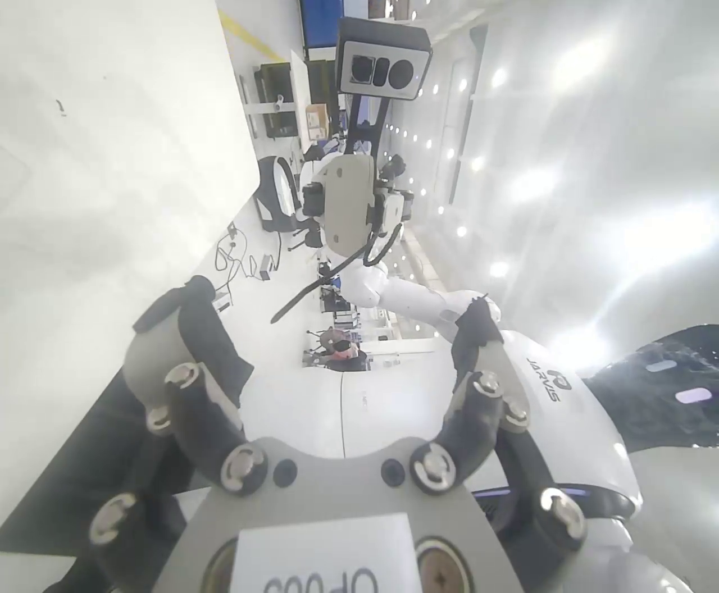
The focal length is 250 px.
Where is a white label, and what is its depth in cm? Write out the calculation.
Location: (368, 555)
Edge pixels: (236, 553), (414, 553)
Span in the image = 414 − 236 = 178 px
True span ≈ 3.3 cm
Depth = focal length × true span ÷ span in the image = 250 × 3.3 ÷ 178 = 4.6 cm
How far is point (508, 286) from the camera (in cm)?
407.6
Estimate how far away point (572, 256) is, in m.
3.196
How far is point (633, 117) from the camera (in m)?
2.655
